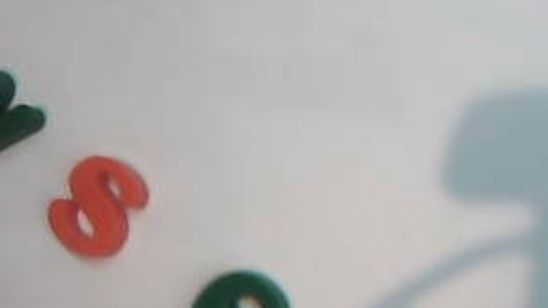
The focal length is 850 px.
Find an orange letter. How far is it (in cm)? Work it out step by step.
Position in the image: (91, 177)
Edges: (71, 251), (121, 163)
Span in the image = sqrt((121 - 71)^2 + (251 - 163)^2) = 101 px
Actual span ≈ 2.5 cm
Depth = focal length * actual span / span in the image = 850 * 2.5 / 101 = 21.0 cm
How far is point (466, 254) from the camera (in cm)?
19.3
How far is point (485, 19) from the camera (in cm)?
20.0
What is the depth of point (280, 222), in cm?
20.3
